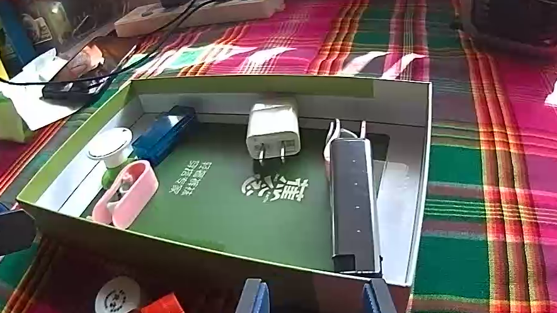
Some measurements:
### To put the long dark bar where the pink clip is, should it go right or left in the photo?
Left

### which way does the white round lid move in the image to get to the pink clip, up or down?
Up

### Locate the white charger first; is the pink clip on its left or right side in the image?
Left

